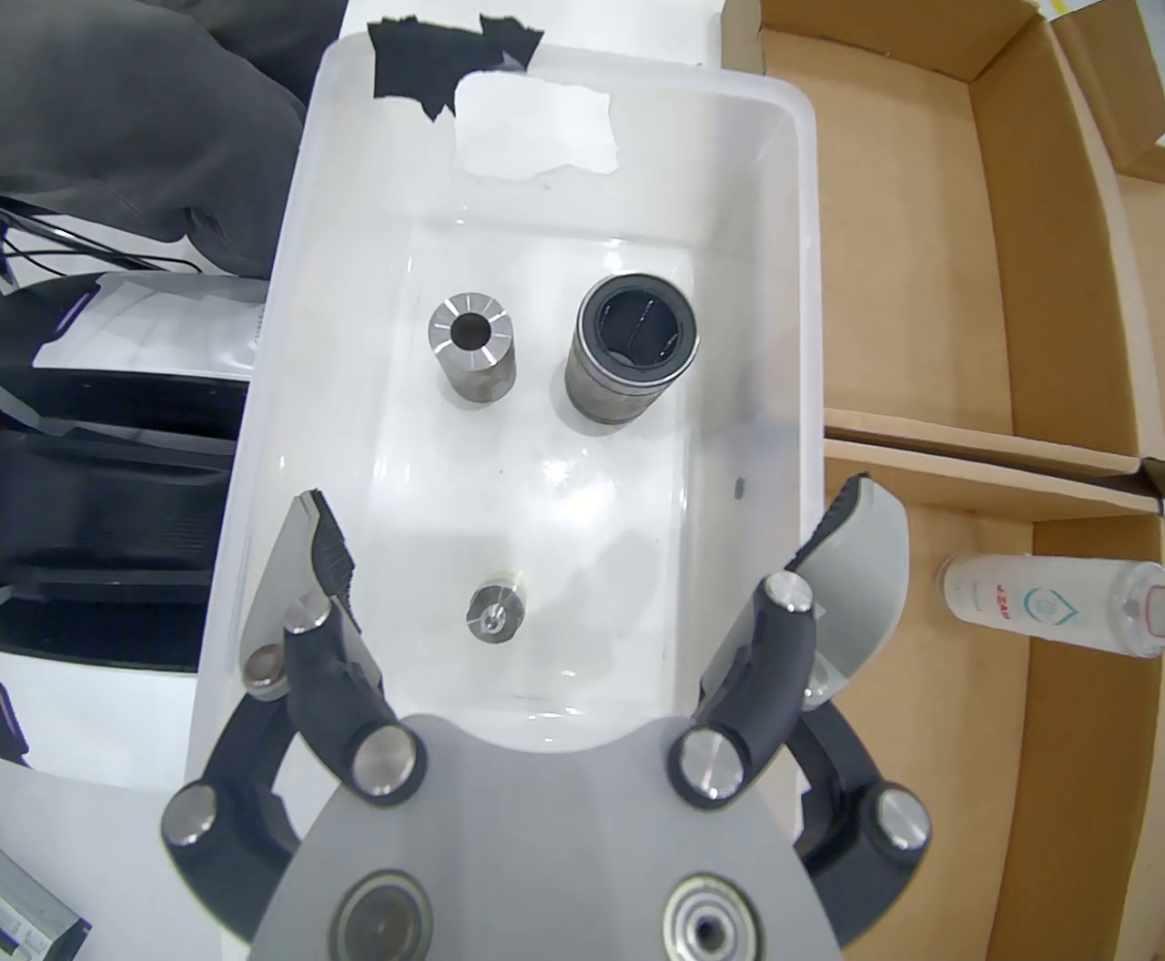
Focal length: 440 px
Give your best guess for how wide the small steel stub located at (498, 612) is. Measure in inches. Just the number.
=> 1
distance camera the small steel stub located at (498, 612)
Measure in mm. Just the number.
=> 180
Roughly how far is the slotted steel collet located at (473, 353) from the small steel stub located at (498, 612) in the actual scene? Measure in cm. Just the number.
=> 11
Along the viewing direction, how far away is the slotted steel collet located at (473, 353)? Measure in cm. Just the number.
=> 19
